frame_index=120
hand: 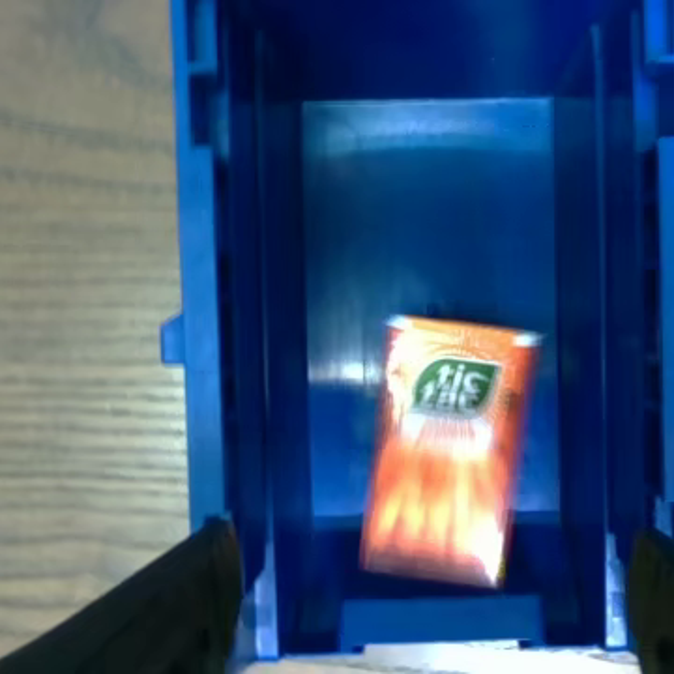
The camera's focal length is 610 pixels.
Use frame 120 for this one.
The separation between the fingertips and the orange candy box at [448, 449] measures 67 millimetres.
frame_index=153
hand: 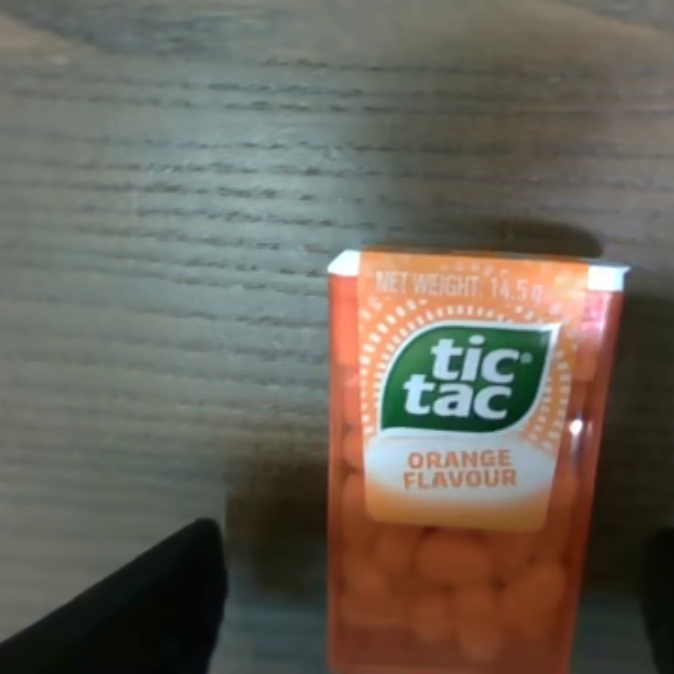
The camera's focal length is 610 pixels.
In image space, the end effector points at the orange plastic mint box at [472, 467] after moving up.
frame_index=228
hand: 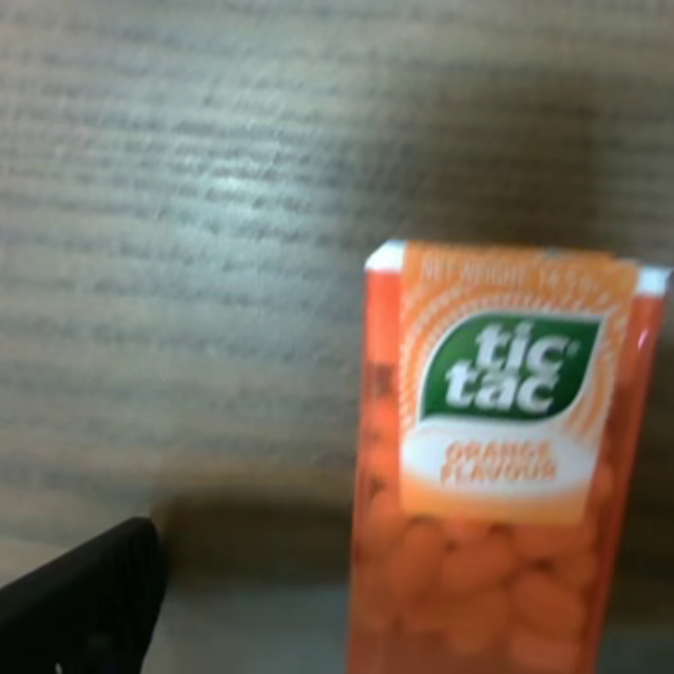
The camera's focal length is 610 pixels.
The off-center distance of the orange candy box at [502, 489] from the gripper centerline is 10 millimetres to the right.
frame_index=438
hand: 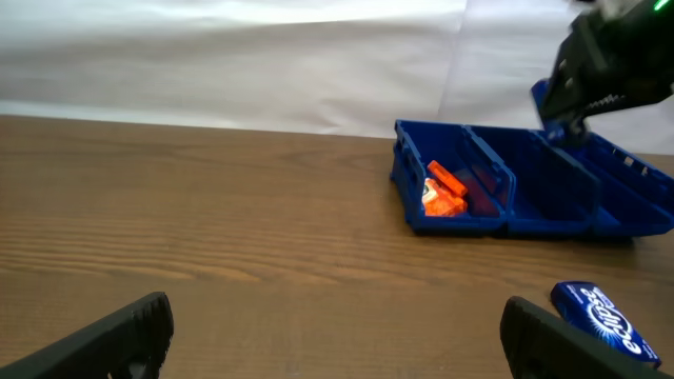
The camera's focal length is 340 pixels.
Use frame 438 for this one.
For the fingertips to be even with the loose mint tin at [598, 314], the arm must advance 147 millimetres.
